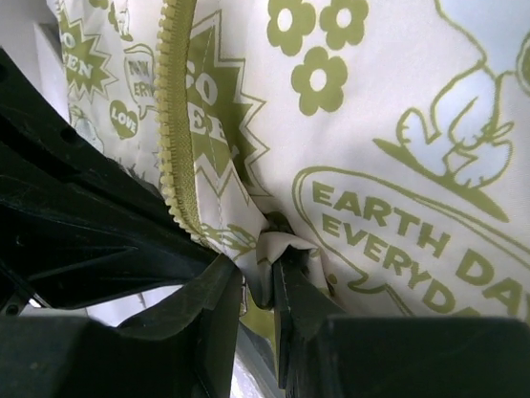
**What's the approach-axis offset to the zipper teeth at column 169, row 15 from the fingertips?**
50 mm

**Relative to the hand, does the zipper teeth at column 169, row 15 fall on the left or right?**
left

